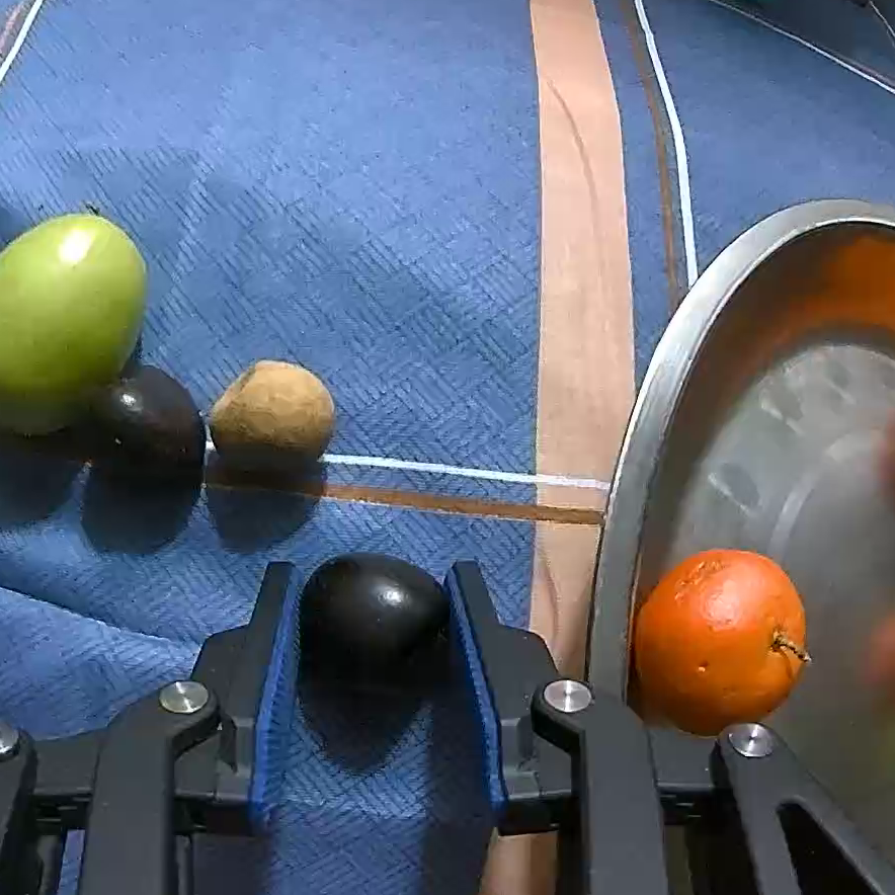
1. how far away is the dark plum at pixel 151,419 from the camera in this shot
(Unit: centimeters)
11.8 centimeters
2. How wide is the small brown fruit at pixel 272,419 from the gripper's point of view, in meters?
0.026 meters
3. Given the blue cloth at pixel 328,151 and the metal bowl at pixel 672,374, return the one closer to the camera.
the metal bowl
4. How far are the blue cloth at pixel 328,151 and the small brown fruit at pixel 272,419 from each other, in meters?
0.083 meters
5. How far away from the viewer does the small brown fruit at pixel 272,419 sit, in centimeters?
12.1 centimeters
